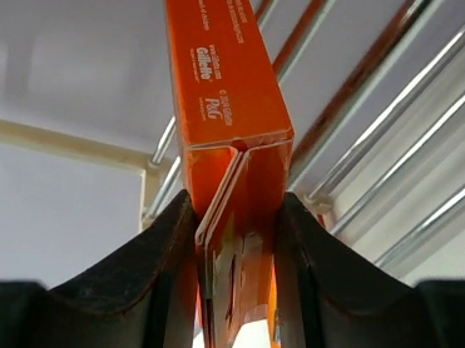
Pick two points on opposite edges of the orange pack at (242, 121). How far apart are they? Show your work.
Actual size ≈ 2.5 cm
Opposite edges: (178, 129), (287, 117)
Size in pixels = √((287 − 178)² + (129 − 117)²) = 110 px
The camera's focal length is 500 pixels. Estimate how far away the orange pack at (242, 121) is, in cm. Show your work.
Depth = focal length × actual size ÷ size in pixels = 500 × 2.5 ÷ 110 = 11.4 cm
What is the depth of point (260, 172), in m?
0.115
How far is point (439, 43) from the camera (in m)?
0.387
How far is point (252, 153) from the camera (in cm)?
11.0
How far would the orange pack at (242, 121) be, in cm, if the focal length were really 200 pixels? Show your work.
Depth = focal length × actual size ÷ size in pixels = 200 × 2.5 ÷ 110 = 4.5 cm
